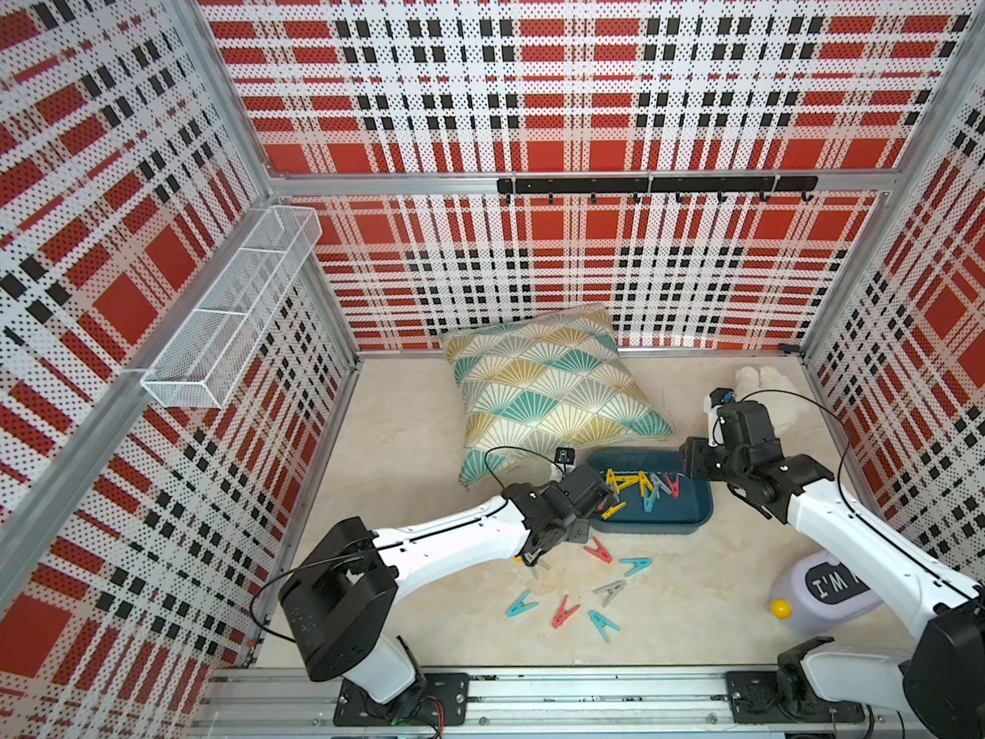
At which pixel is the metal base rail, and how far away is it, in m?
(524, 726), 0.736 m
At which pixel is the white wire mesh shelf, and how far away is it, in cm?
(206, 359), 70.6 cm
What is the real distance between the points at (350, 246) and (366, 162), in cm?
20.3
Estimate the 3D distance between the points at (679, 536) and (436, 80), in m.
0.913
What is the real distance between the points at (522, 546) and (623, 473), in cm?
46.0
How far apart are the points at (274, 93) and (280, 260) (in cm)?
28.8
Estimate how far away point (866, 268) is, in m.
1.044
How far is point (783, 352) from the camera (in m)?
1.275
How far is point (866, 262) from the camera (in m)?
1.035
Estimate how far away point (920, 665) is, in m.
0.435
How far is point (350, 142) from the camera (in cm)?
87.3
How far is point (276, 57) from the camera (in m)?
0.773
